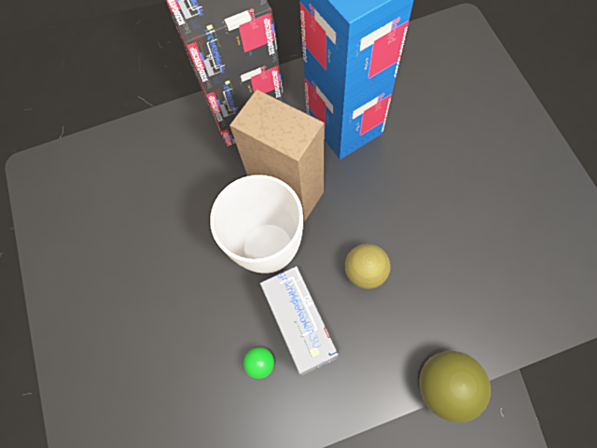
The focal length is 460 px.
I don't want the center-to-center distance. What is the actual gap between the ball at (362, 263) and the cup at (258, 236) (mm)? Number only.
47
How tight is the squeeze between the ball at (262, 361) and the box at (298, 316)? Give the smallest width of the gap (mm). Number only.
17
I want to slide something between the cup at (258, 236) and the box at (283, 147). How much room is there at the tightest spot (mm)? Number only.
5
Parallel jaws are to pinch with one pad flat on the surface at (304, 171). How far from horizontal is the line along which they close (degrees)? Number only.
0
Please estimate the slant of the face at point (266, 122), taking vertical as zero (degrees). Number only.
90
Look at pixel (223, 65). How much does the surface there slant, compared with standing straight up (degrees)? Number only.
0
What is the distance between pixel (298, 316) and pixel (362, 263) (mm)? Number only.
77
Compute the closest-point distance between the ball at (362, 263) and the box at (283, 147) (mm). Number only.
60
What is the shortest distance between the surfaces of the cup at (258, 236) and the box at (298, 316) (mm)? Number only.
7
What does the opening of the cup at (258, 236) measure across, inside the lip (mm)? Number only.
73
